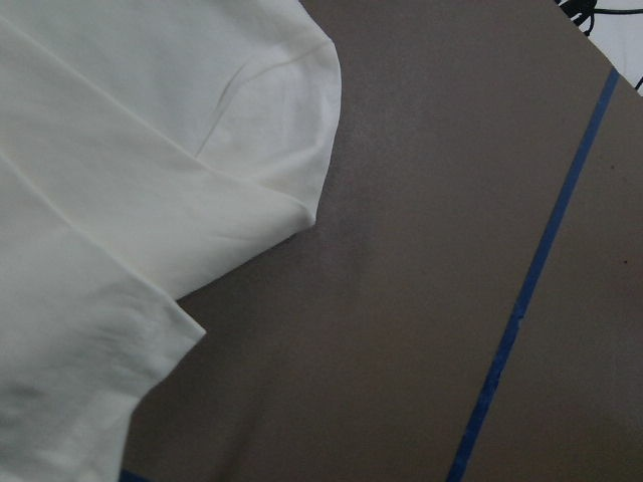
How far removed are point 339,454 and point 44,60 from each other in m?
0.234

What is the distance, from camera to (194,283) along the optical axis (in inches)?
8.25

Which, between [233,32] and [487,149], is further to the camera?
[487,149]

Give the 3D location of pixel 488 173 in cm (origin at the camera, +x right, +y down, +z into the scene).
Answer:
(10.8, -4.3, 30.3)

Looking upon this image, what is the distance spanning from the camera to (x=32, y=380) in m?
0.185

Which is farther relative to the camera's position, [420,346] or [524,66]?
[524,66]

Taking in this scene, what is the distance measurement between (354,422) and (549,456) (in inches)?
5.73

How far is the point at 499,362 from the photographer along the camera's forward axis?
290mm

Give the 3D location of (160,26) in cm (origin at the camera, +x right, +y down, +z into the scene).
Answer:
(-7.9, -10.4, 22.6)

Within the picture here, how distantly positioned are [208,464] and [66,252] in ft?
0.377

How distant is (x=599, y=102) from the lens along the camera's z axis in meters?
0.356

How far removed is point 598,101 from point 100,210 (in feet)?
1.169

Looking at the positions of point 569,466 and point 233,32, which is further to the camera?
point 569,466

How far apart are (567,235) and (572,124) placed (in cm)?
8.4

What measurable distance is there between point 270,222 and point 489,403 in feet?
0.594

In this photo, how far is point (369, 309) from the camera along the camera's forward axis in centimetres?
25.7

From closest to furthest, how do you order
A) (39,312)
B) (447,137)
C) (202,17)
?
(39,312)
(202,17)
(447,137)

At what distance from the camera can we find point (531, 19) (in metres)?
0.335

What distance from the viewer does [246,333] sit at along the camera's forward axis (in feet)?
0.749

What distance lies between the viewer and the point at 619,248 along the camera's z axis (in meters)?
0.348

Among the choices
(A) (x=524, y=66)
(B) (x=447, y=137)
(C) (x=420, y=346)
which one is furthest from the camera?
(A) (x=524, y=66)

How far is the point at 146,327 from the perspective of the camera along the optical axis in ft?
0.654

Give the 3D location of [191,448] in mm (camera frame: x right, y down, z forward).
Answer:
(-60, 96, 212)
